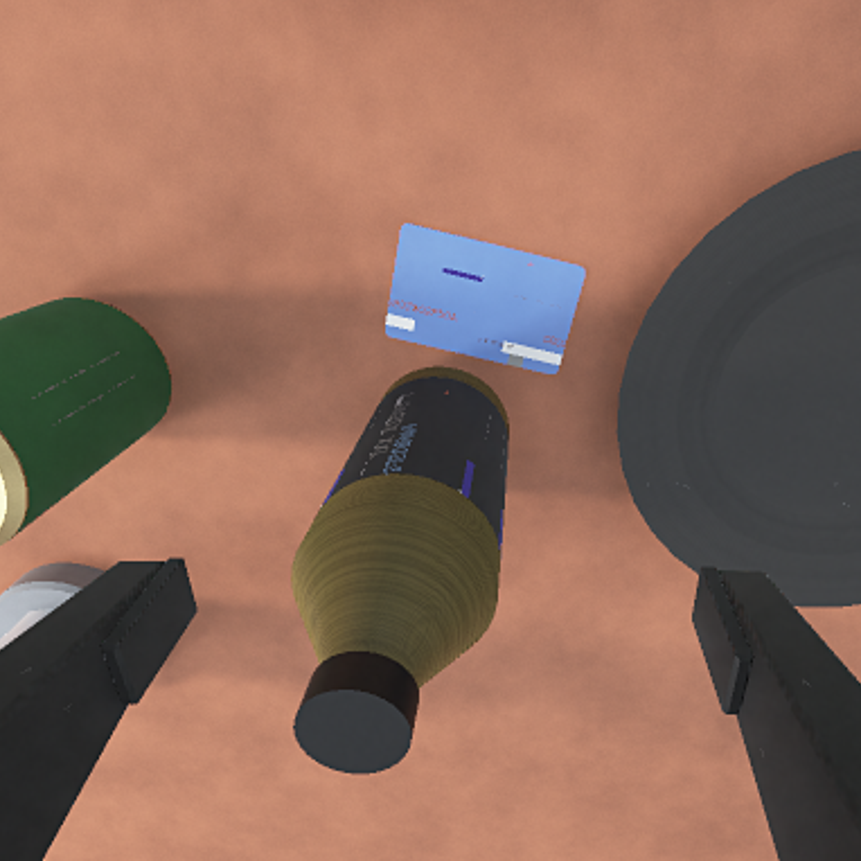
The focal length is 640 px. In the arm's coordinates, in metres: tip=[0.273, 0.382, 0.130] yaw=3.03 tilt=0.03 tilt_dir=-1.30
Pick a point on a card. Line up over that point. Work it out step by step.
Card: pixel (481, 298)
Going straight down, the gripper lands at: (503, 276)
Gap right in the picture ≈ -0.010 m
Gap up in the picture ≈ -0.011 m
Picture right, in the arm's axes = (cos(yaw), sin(yaw)) = (cos(3.03), sin(3.03)) = (-0.994, 0.111)
Picture up, in the arm's axes = (-sin(yaw), cos(yaw)) = (-0.111, -0.994)
Move = gap right × picture right + gap up × picture up = -0.010 × (-0.994, 0.111) + (-0.011) × (-0.111, -0.994) = (0.011, 0.010) m
New position = tip + move = (0.273, 0.382) + (0.011, 0.010) = (0.284, 0.392) m
Length of the move = √(0.011² + 0.010²) = 0.015 m
Lined up before moving (within 0.02 m)? 0.015 < 0.02, so yes
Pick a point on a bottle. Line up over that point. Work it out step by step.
Bottle: pixel (400, 564)
Going straight down, the gripper lands at: (503, 276)
Gap right in the picture ≈ -0.024 m
Gap up in the picture ≈ -0.056 m
Picture right, in the arm's axes = (cos(yaw), sin(yaw)) = (cos(3.03), sin(3.03)) = (-0.994, 0.111)
Picture up, in the arm's axes = (-sin(yaw), cos(yaw)) = (-0.111, -0.994)
Move = gap right × picture right + gap up × picture up = -0.024 × (-0.994, 0.111) + (-0.056) × (-0.111, -0.994) = (0.030, 0.053) m
New position = tip + move = (0.273, 0.382) + (0.030, 0.053) = (0.303, 0.435) m
Length of the move = √(0.030² + 0.053²) = 0.061 m
Lined up before moving (within 0.02 m)? 0.061 ≥ 0.02, so no
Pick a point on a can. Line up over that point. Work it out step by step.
Can: pixel (39, 413)
Going straight down, the gripper lands at: (503, 276)
Gap right in the picture ≈ -0.166 m
Gap up in the picture ≈ -0.037 m
Picture right, in the arm's axes = (cos(yaw), sin(yaw)) = (cos(3.03), sin(3.03)) = (-0.994, 0.111)
Picture up, in the arm's axes = (-sin(yaw), cos(yaw)) = (-0.111, -0.994)
Move = gap right × picture right + gap up × picture up = -0.166 × (-0.994, 0.111) + (-0.037) × (-0.111, -0.994) = (0.169, 0.018) m
New position = tip + move = (0.273, 0.382) + (0.169, 0.018) = (0.442, 0.400) m
Length of the move = √(0.169² + 0.018²) = 0.170 m
Lined up before moving (within 0.02 m)? 0.170 ≥ 0.02, so no
